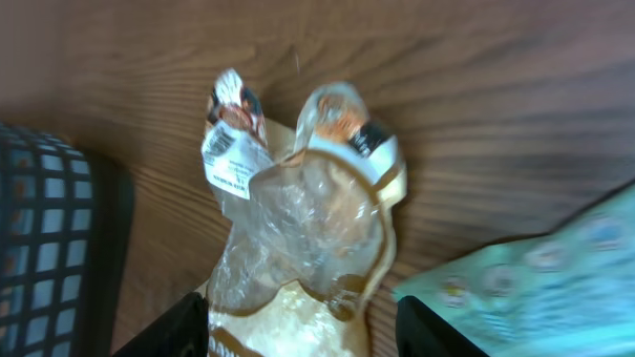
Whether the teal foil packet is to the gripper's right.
yep
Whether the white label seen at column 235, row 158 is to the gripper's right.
nope
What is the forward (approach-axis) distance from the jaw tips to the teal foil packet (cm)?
2.3 centimetres
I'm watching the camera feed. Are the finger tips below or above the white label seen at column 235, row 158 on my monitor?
below
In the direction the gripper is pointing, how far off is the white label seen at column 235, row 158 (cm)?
10.2 centimetres
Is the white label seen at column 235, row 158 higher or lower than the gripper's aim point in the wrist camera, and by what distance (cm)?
up: 0.9 centimetres
